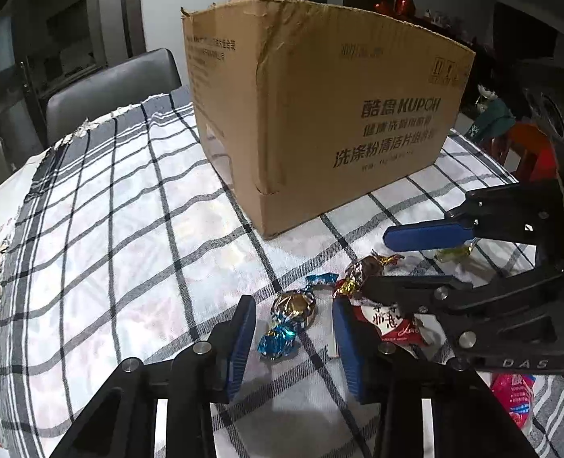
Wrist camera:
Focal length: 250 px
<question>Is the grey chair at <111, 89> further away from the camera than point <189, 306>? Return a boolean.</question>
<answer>True</answer>
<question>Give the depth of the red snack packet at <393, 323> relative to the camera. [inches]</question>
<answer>4.7 inches</answer>
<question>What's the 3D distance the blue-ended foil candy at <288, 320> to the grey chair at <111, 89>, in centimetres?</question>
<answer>63.0 centimetres</answer>
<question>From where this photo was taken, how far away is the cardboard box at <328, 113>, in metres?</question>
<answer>0.121 metres</answer>
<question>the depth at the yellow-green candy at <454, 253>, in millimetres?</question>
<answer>165 millimetres</answer>
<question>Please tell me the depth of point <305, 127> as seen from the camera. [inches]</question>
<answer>4.8 inches</answer>
